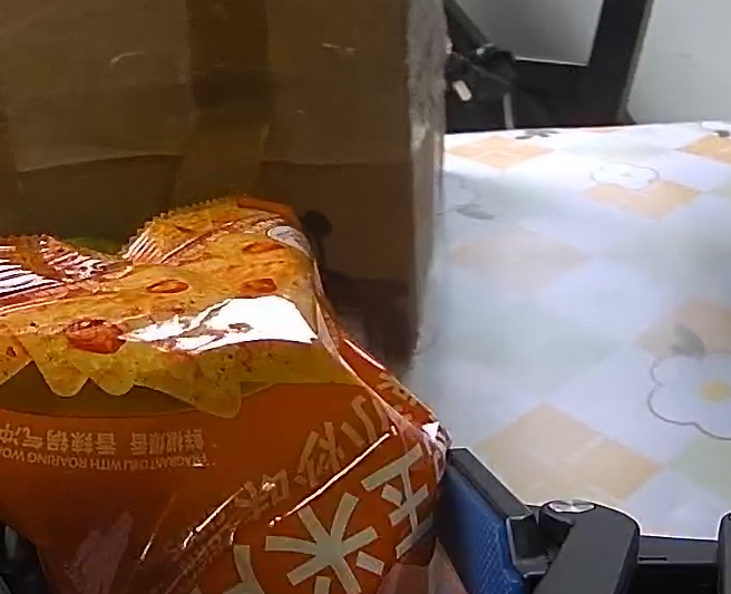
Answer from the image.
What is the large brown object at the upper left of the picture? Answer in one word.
Box
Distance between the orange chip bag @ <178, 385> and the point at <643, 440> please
It's about 0.233 meters.
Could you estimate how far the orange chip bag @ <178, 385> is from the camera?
About 0.096 meters.
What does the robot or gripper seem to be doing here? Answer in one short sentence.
It seems to be gripping and moving a snack bag.
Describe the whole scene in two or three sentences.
A shiny orange packet with upside-down Chinese lettering fills the lower left, with a black and blue gripper finger against its right side. Behind it stands a brown cardboard box. A pale tablecloth with orange and green diamonds and white flowers covers the table on the right, and some dark equipment is visible at the top.
